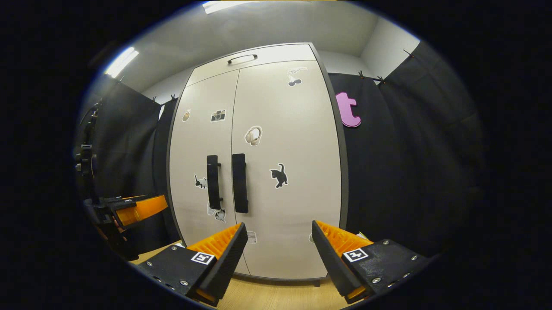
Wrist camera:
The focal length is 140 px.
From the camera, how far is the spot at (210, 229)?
about 321mm
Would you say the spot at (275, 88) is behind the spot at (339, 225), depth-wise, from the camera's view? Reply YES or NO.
YES
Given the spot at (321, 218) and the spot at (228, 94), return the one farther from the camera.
the spot at (228, 94)
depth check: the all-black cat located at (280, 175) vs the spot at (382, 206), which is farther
the spot at (382, 206)
